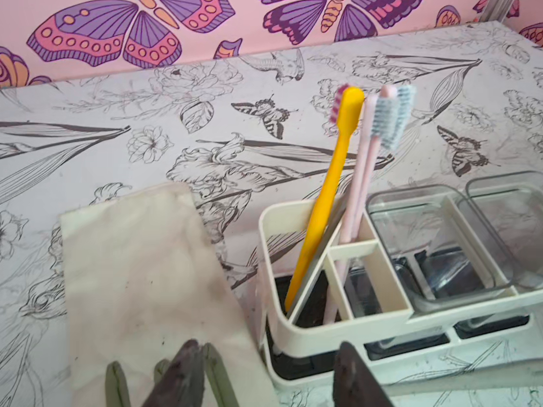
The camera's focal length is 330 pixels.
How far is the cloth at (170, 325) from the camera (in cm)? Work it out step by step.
True span ~ 13.7 cm
Edges: (68, 330), (245, 322)
Span in the image = sqrt((245 - 68)**2 + (330 - 322)**2) = 177 px
Depth = focal length * true span / span in the image = 330 * 13.7 / 177 = 25.5 cm
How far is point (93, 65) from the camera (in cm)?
51.9
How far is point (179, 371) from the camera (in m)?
0.080
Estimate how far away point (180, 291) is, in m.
0.276
